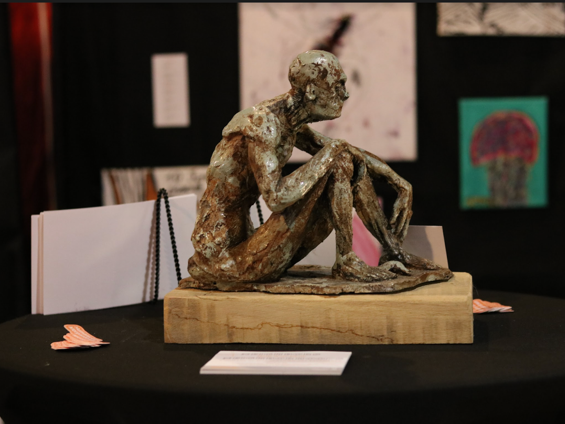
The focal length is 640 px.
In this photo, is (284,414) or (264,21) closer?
(284,414)

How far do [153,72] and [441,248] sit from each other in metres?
2.40

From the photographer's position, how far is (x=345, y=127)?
4.11 metres

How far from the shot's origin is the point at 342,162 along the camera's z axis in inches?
89.8

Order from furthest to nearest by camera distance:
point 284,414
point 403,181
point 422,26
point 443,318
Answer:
point 422,26
point 403,181
point 443,318
point 284,414

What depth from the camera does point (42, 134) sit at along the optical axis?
427 centimetres

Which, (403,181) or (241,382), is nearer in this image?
(241,382)

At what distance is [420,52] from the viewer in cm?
402

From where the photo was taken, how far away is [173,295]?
222 cm

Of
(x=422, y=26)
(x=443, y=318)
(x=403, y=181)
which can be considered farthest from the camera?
(x=422, y=26)

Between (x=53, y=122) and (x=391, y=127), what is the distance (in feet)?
7.31

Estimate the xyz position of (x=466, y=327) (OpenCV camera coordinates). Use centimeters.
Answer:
(60, 37, 205)

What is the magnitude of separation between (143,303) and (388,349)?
1.27 meters

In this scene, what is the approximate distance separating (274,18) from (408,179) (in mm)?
1336

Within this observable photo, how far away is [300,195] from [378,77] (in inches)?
82.8

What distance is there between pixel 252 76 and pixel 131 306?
187 centimetres

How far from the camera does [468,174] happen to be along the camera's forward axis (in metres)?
4.11

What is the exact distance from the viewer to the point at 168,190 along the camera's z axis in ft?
13.8

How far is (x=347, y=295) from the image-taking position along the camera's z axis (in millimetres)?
2145

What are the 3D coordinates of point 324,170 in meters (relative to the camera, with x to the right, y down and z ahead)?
(0.15, -0.14, 2.24)

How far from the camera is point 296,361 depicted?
71.6 inches

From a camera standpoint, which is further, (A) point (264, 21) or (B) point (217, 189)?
(A) point (264, 21)

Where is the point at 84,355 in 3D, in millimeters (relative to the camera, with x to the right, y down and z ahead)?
(-629, 455, 2033)
